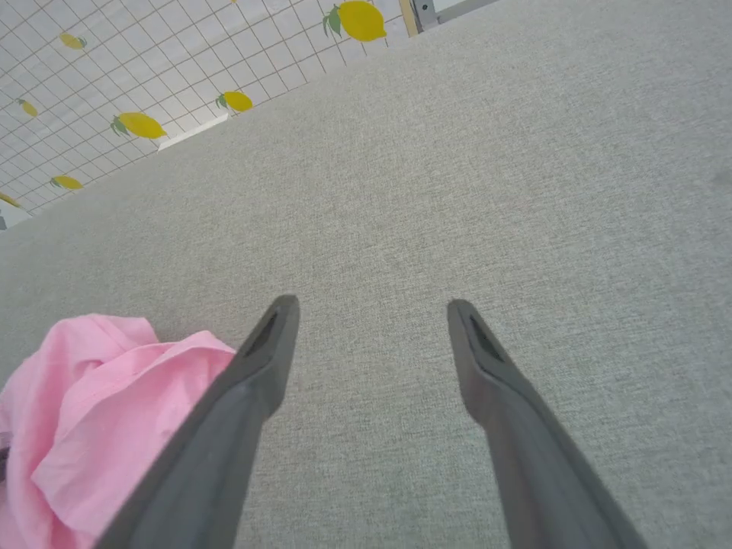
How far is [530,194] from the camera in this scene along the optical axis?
0.669ft

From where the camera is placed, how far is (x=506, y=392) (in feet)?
0.259

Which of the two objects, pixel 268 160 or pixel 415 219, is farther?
pixel 268 160

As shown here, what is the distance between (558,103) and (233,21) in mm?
736

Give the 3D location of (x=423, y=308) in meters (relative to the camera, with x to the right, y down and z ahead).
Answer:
(0.030, 0.017, 0.193)

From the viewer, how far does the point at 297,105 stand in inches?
13.78

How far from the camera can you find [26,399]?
0.633ft

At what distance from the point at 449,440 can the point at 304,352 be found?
86 mm

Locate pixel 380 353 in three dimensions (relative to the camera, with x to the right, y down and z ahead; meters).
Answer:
(0.007, 0.039, 0.189)

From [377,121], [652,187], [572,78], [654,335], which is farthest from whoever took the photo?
[377,121]

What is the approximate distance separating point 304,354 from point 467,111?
190mm

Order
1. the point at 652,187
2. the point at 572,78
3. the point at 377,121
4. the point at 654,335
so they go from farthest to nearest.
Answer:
the point at 377,121 → the point at 572,78 → the point at 652,187 → the point at 654,335

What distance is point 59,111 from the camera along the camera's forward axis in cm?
84.9

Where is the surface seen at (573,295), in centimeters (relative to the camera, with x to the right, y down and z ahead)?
(9.5, 1.0, 17.4)

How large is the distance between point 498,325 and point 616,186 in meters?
0.095

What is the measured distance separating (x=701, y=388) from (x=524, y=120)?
16.8cm

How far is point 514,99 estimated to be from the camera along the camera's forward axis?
244 millimetres

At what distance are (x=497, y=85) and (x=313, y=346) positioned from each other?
213 millimetres

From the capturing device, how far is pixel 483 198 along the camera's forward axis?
21.3 cm

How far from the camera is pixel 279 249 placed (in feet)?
0.813

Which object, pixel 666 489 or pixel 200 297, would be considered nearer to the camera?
pixel 666 489

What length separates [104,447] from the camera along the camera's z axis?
6.75 inches
